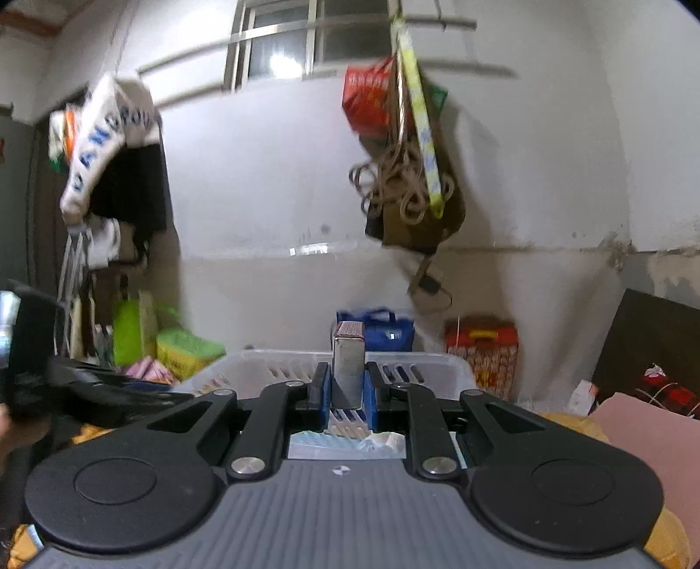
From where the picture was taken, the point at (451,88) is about 95.8 centimetres away.
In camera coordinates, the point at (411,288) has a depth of 107.0 centimetres.
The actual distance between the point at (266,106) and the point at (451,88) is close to 69.5 centimetres.
